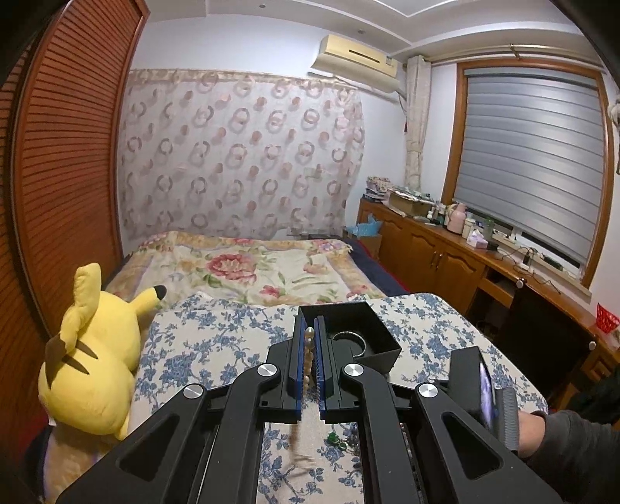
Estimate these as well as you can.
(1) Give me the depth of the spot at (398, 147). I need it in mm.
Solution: 2294 millimetres, roughly.
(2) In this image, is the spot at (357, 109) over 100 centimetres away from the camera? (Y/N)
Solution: Y
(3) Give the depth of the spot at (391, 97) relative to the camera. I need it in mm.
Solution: I'd estimate 2015 millimetres.
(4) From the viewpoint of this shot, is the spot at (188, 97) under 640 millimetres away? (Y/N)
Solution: N
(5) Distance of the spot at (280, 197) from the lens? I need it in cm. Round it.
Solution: It's 215 centimetres away.
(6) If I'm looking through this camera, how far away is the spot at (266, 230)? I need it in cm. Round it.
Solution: It's about 225 centimetres away.
